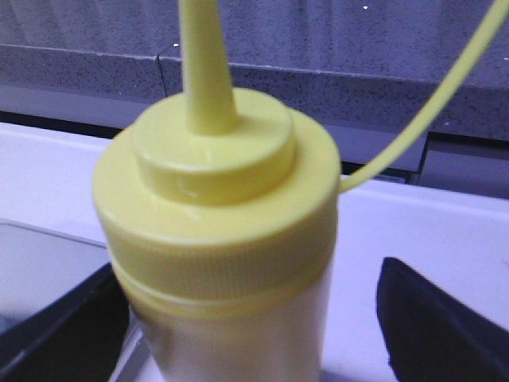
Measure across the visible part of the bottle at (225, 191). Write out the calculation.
Physical span ≈ 5.3 cm
Opposite edges: (93, 191), (336, 191)
Apparent span = 336 - 93 = 243 px
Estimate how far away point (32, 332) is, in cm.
7.6
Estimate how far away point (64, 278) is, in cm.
23.2
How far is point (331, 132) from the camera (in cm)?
34.2
